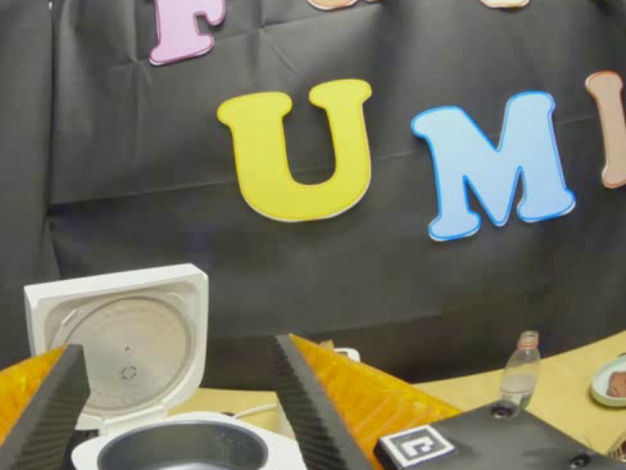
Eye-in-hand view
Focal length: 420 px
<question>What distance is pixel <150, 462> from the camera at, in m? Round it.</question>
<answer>0.49 m</answer>
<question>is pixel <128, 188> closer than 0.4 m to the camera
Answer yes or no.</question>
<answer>No</answer>
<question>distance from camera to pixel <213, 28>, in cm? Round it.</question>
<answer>91 cm</answer>
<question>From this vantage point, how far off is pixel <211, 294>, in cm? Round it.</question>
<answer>93 cm</answer>
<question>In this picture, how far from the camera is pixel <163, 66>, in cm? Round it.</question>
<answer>92 cm</answer>
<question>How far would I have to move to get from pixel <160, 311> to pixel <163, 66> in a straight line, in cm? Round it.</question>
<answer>76 cm</answer>
